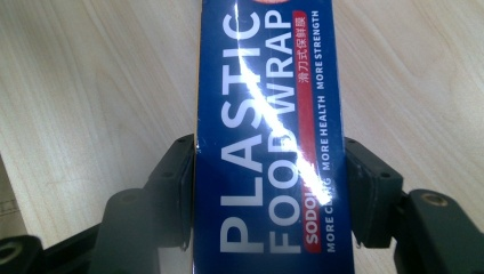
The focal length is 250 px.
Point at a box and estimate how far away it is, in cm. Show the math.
Location: (273, 227)
Opposite edges: (196, 137), (343, 137)
Size in pixels = 343 - 196 = 147 px
Real size ≈ 4.2 cm
Depth = focal length * real size / size in pixels = 250 * 4.2 / 147 = 7.1 cm
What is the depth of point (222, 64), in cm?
7.7
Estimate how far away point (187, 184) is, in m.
0.070
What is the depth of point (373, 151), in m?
0.132
